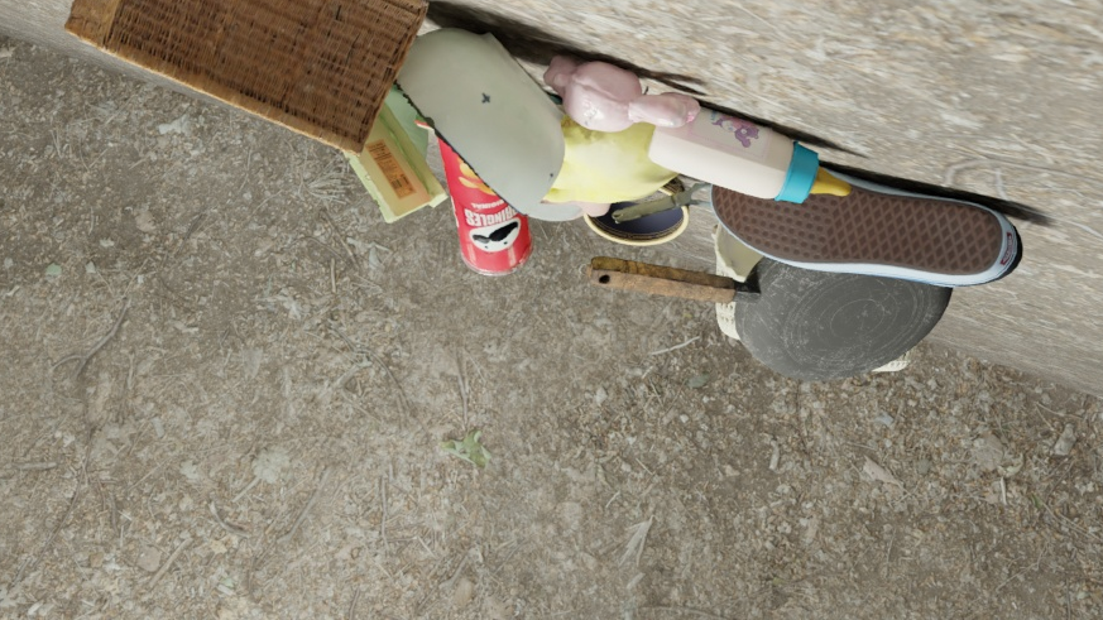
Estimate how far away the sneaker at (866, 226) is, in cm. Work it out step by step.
Opposite edges: (712, 208), (1021, 248)
Real size across the view ≈ 24.8 cm
Apparent size = √((1021 - 712)² + (248 - 208)²) = 312 px
Focal length ≈ 1160 px
Depth = focal length · real size / apparent size = 1160 · 24.8 / 312 = 92.2 cm
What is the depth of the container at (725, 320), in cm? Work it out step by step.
Opposite edges: (711, 232), (911, 361)
Real size across the view ≈ 26.3 cm
Apparent size = √((911 - 711)² + (361 - 232)²) = 238 px
Depth = focal length · real size / apparent size = 1160 · 26.3 / 238 = 128.2 cm
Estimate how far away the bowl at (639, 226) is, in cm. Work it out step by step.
Opposite edges: (587, 226), (684, 187)
Real size across the view ≈ 11.3 cm
Apparent size = √((684 - 587)² + (226 - 187)²) = 105 px
Depth = focal length · real size / apparent size = 1160 · 11.3 / 105 = 124.8 cm
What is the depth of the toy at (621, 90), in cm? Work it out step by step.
Opposite edges: (546, 68), (686, 123)
Real size across the view ≈ 10.5 cm
Apparent size = √((686 - 546)² + (123 - 68)²) = 150 px
Depth = focal length · real size / apparent size = 1160 · 10.5 / 150 = 81.2 cm
